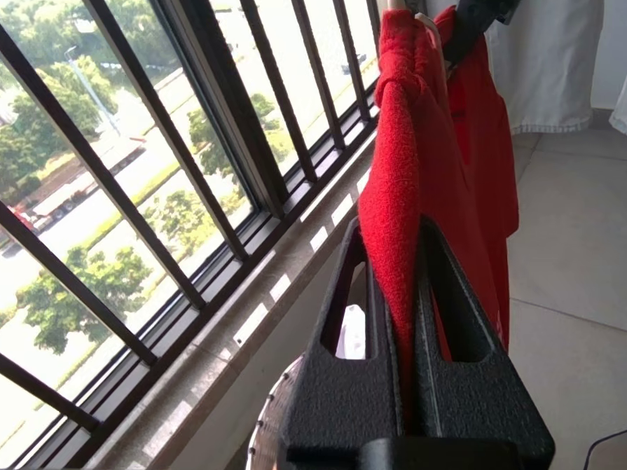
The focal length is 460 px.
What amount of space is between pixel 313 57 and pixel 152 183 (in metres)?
0.45

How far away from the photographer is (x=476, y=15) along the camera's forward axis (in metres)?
0.34

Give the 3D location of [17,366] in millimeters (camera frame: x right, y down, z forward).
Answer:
(-405, 182, 655)

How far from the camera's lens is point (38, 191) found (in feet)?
2.16

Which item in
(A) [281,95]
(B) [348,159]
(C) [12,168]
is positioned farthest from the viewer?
(B) [348,159]

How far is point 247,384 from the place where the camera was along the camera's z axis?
2.996 ft

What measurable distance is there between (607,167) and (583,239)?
33.5 centimetres

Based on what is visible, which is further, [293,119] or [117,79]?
[293,119]

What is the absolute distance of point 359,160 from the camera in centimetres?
121.6

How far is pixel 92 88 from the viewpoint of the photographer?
69.1 centimetres

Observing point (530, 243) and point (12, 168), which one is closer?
point (12, 168)

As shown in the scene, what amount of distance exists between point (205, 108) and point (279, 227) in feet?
0.95

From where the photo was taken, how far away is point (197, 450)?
2.751ft

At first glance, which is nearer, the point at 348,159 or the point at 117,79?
the point at 117,79

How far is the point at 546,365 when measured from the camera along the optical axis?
3.117ft

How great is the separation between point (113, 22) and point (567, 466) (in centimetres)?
106.1

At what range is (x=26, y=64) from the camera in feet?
1.95

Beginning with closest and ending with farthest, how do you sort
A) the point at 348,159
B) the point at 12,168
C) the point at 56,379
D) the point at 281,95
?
the point at 12,168 < the point at 56,379 < the point at 281,95 < the point at 348,159

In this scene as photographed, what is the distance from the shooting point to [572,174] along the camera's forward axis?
1350 mm

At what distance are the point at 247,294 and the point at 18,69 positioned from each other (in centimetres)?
55.0

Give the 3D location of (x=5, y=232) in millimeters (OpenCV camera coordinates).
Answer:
(-397, -2, 621)

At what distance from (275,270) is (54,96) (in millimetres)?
524

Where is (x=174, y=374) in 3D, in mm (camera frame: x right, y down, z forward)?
(-257, 261, 870)
